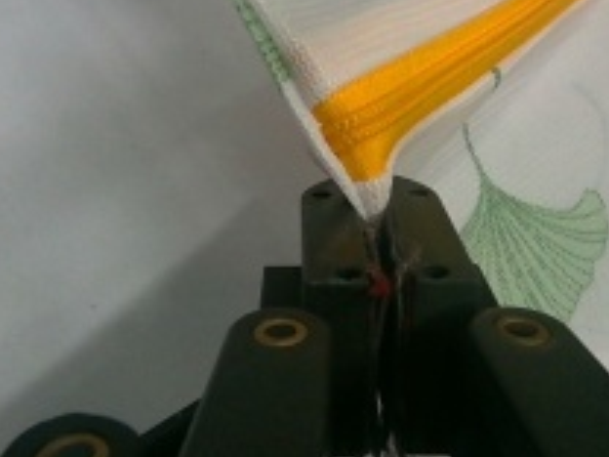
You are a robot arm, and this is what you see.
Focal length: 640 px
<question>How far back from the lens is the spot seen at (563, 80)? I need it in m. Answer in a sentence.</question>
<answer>The distance between the camera and the spot seen at (563, 80) comes out to 0.182 m.</answer>
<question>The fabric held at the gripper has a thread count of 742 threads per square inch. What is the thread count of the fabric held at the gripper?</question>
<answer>742 threads per square inch</answer>
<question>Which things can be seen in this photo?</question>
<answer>A black gripper, a piece of white fabric with coloured stripes, and a pale surface with a green leaf design are in view.</answer>
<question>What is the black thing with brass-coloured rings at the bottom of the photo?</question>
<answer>It is the robot's or hand-held device's gripper.</answer>
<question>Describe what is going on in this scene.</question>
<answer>A dark gripper has its jaws closed at the corner of a piece of striped cloth. The cloth is stretched up and away from the jaws, above a pale surface decorated with a green fan-shaped leaf.</answer>
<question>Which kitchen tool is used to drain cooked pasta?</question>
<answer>A colander</answer>
